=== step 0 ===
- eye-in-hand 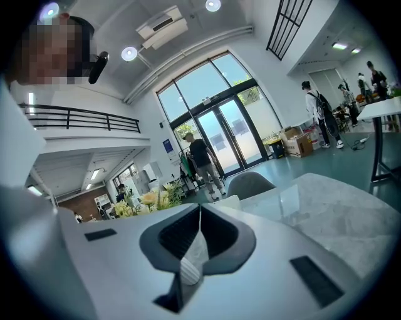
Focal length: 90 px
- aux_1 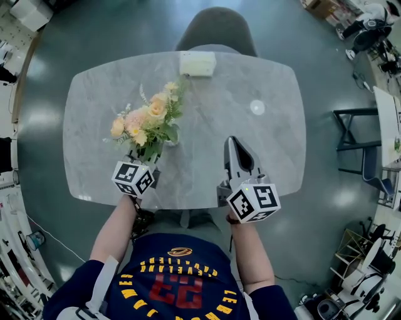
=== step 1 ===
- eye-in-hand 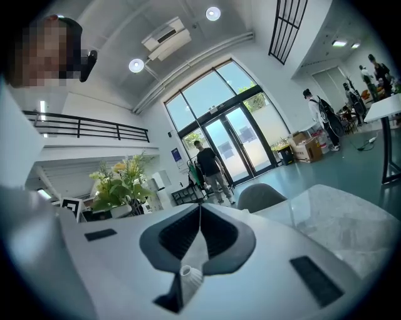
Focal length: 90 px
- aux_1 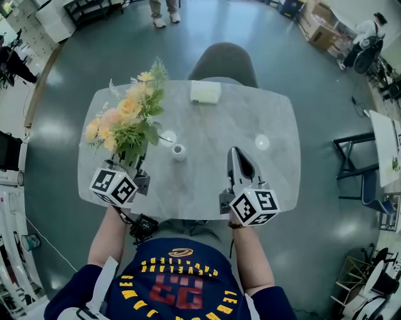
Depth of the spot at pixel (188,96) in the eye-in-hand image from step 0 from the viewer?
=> 325 cm.
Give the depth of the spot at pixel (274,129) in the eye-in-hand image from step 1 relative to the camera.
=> 262 cm.
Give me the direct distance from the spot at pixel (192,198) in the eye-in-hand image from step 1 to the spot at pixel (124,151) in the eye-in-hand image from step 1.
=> 267 cm.
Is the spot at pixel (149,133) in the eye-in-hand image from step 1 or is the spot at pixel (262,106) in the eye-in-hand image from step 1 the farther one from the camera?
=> The spot at pixel (149,133) in the eye-in-hand image from step 1.
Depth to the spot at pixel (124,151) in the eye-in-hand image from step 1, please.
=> 237 cm.
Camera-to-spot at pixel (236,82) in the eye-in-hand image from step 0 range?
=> 279 cm.
